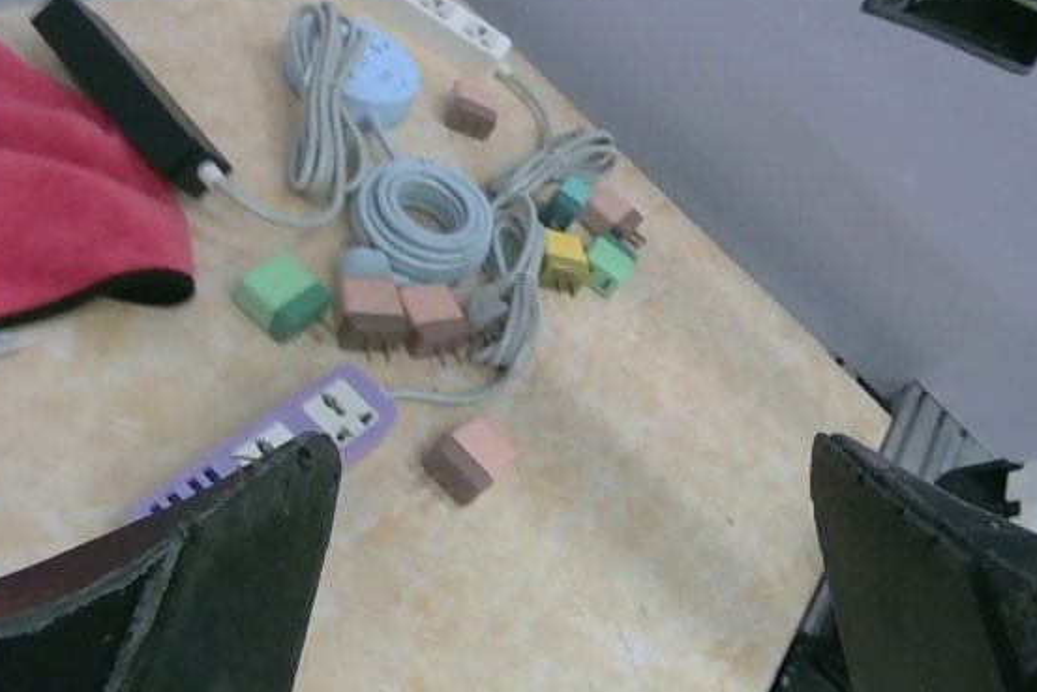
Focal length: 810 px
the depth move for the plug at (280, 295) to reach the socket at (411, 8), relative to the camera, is farther
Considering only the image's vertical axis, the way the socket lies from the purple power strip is up.
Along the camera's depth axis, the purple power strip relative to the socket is closer.
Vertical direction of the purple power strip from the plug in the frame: down
